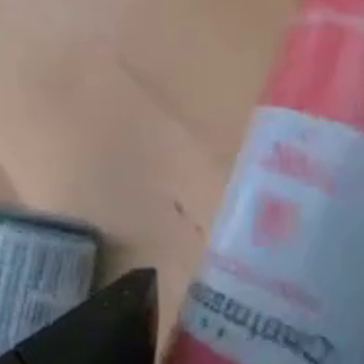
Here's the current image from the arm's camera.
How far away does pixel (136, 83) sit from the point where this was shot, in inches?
6.5 in
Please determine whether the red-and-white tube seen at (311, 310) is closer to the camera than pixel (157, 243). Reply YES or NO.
YES
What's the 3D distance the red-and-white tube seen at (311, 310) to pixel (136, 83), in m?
0.093 m
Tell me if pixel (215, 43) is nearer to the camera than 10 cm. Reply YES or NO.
NO
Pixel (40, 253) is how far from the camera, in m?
0.137 m
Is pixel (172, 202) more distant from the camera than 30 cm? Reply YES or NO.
NO
